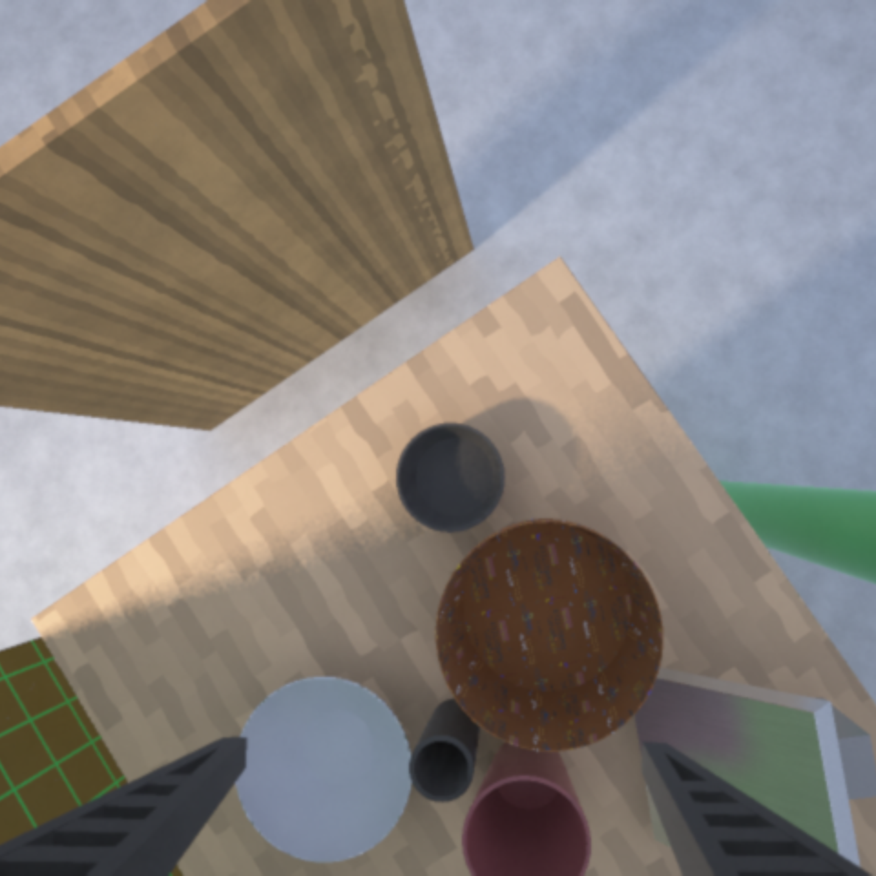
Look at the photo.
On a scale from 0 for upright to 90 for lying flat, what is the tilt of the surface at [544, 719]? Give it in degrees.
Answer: 5
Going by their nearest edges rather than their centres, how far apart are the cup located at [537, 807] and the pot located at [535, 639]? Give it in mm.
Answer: 18
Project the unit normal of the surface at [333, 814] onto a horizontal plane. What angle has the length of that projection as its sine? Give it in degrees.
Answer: 38
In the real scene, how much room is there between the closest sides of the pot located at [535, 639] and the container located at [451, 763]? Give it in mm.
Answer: 25
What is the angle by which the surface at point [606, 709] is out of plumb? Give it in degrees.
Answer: 4
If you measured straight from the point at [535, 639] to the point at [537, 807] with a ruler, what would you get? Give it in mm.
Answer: 143
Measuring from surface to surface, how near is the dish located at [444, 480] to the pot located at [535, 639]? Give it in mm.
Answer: 14
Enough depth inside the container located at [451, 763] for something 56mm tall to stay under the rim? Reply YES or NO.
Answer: YES
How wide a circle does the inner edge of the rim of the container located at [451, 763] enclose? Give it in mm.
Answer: 41
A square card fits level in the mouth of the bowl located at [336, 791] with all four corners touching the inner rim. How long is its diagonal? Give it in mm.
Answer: 145
